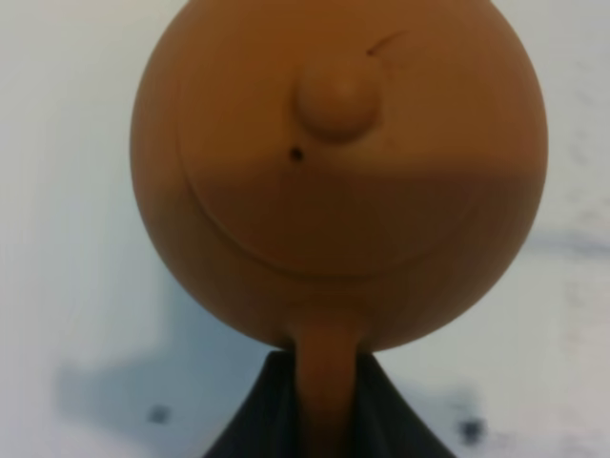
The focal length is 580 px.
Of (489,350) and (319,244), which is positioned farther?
(489,350)

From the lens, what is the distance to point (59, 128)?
0.296 meters

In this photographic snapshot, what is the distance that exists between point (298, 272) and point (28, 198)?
24.8 cm

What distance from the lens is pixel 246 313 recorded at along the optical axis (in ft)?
0.337

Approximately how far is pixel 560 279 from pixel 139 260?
0.184m

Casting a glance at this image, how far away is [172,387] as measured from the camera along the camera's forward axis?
267mm

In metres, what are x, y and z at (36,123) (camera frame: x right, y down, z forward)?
(-0.137, -0.053, 0.301)

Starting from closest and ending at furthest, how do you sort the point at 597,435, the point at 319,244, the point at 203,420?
the point at 319,244, the point at 597,435, the point at 203,420

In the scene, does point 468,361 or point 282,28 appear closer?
point 282,28

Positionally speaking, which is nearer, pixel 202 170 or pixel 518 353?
pixel 202 170

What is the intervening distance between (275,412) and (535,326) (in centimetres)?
16.8

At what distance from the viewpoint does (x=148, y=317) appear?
273 mm

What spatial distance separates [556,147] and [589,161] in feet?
0.042

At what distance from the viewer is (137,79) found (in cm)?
28.5

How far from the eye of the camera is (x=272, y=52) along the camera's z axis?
0.095 m

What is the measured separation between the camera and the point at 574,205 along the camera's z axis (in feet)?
0.721

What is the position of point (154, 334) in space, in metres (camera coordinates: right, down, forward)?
(-0.070, 0.050, 0.271)

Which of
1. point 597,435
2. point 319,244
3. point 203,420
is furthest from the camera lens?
point 203,420

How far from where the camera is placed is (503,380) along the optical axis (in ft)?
0.729

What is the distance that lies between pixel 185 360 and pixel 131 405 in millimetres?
35

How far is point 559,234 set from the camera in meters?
0.221

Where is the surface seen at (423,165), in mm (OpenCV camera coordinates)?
(19, -10, 92)

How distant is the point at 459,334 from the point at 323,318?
0.485 ft
